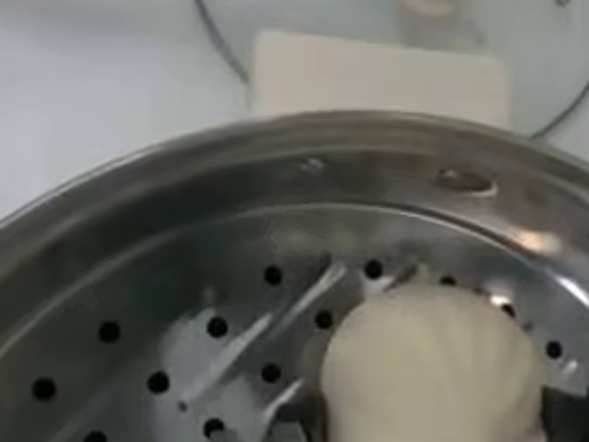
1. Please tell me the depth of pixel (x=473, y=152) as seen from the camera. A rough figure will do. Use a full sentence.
Pixel (x=473, y=152) sits 207 millimeters from the camera.
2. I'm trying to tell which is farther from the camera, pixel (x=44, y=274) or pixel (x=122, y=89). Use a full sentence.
Between pixel (x=44, y=274) and pixel (x=122, y=89), the more distant from the lens is pixel (x=122, y=89).
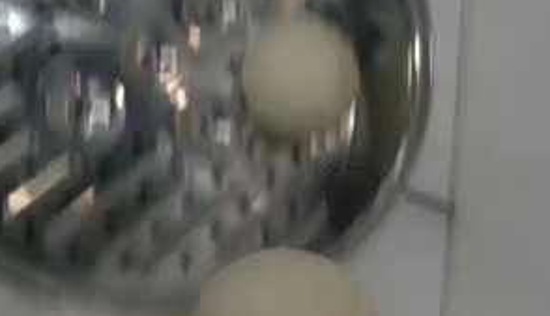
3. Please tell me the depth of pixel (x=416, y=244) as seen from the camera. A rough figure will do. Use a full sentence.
Pixel (x=416, y=244) sits 593 millimeters from the camera.
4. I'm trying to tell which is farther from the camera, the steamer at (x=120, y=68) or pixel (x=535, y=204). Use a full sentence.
Between the steamer at (x=120, y=68) and pixel (x=535, y=204), the more distant from the lens is pixel (x=535, y=204).
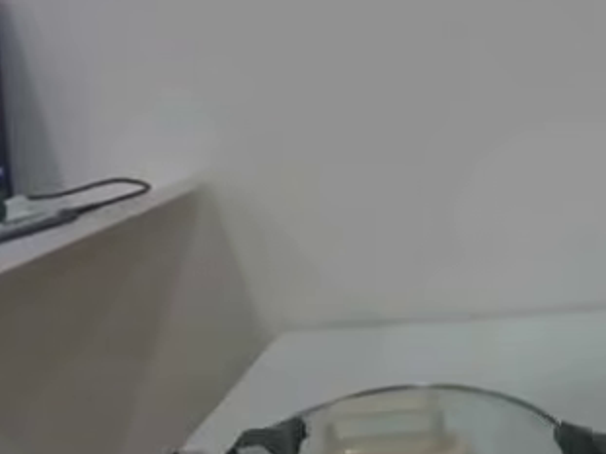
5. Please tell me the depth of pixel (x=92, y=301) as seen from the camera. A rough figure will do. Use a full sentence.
Pixel (x=92, y=301) sits 901 millimeters from the camera.
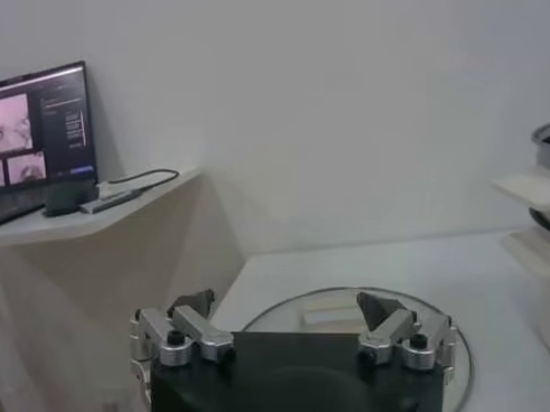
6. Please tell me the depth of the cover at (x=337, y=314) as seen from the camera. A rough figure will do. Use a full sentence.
The cover at (x=337, y=314) sits 411 millimeters from the camera.
